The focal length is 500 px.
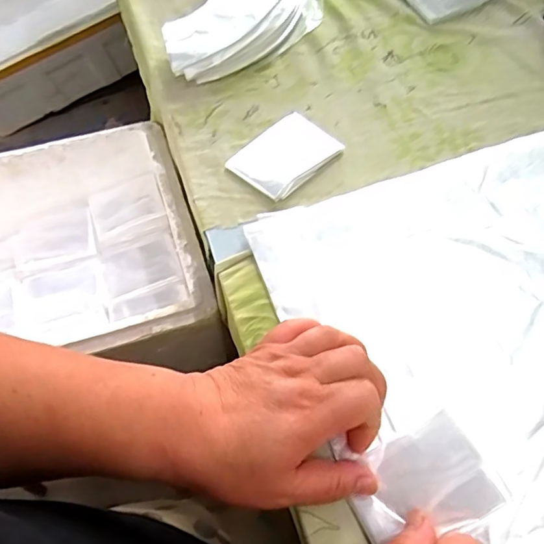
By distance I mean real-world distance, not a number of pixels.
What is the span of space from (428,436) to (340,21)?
0.455m

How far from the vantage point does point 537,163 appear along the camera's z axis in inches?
17.05

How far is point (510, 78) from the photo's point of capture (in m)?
0.495

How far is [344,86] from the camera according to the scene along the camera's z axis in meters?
0.503

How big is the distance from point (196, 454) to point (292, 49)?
0.434 metres

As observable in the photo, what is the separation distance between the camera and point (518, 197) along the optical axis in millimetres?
418

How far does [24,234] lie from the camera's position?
601 mm

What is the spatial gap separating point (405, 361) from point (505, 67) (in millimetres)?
338

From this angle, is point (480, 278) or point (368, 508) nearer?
point (368, 508)

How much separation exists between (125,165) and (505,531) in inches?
20.41

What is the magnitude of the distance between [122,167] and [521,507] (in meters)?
0.519

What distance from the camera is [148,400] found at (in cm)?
28.4

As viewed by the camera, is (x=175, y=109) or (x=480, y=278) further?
(x=175, y=109)

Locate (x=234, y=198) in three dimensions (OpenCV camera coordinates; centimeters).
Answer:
(-3.3, -6.5, 44.1)

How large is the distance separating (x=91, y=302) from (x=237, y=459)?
1.078 feet

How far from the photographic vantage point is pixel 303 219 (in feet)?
1.320

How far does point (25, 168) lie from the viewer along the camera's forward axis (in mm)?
558

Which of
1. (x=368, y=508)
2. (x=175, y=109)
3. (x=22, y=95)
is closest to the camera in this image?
(x=368, y=508)

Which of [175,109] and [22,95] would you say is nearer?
[175,109]

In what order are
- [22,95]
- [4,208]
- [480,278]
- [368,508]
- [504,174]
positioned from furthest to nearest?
[22,95] → [4,208] → [504,174] → [480,278] → [368,508]

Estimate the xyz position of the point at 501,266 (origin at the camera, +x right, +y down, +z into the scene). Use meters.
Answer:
(0.180, -0.004, 0.389)

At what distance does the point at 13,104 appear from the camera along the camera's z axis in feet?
4.482

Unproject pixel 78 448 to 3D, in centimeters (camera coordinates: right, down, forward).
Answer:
(-10.7, 9.8, 27.5)
